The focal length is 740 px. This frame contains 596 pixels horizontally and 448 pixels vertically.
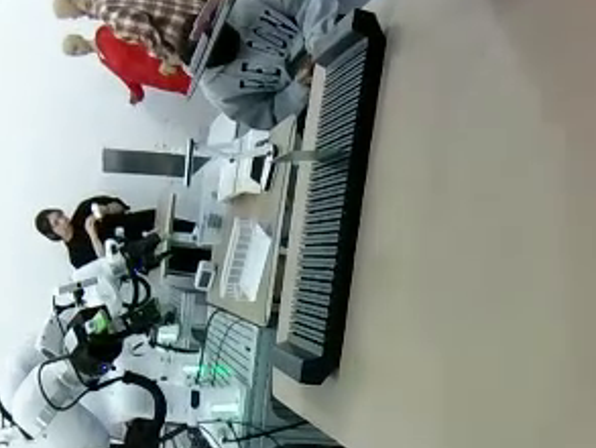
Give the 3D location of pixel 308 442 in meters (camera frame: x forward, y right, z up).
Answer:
(2.219, 0.024, -0.682)

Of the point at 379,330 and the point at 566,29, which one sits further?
the point at 379,330

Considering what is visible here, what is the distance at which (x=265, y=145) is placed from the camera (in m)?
2.314

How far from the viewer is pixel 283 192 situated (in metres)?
2.061

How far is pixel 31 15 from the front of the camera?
5.090 metres

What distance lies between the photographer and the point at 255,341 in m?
2.126

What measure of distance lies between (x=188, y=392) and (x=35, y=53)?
3.802m

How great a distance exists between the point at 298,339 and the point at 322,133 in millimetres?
301

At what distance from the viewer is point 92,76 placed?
17.286 ft

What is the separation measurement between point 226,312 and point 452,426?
1938 mm

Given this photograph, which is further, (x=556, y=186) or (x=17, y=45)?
(x=17, y=45)

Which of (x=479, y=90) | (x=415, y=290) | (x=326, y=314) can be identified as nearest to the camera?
(x=479, y=90)

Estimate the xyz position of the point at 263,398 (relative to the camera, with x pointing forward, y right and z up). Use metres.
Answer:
(2.105, -0.107, -0.506)

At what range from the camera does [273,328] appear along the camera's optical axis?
6.831 ft

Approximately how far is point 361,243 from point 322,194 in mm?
134

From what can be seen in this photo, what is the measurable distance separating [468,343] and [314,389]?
433 millimetres

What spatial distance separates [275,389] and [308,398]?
0.192m

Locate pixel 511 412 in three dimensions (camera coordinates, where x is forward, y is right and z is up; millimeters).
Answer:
(519, 160, -140)

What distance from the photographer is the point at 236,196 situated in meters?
2.643

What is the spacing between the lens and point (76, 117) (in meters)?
5.247

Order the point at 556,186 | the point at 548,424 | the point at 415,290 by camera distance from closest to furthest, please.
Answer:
the point at 548,424 < the point at 556,186 < the point at 415,290

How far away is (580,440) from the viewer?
43.2 cm

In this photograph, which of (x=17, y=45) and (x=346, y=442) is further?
(x=17, y=45)
